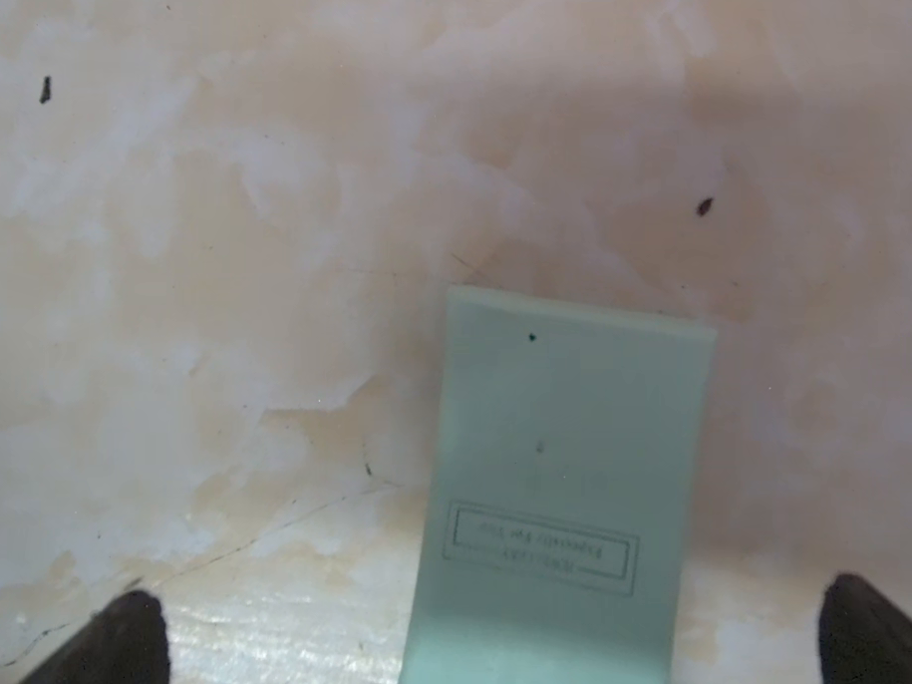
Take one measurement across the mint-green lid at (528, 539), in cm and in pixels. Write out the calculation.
True size ≈ 4.7 cm
Edges: (425, 526), (680, 560)
Size in pixels = sqrt((680 - 425)^2 + (560 - 526)^2) = 257 px
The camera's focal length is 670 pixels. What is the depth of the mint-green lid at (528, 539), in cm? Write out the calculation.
Depth = focal length * true size / size in pixels = 670 * 4.7 / 257 = 12.3 cm
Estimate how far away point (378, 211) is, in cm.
15.0
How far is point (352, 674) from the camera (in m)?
0.145
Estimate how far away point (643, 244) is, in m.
0.144
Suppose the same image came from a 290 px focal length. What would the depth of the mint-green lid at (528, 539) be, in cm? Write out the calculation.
Depth = focal length * true size / size in pixels = 290 * 4.7 / 257 = 5.3 cm
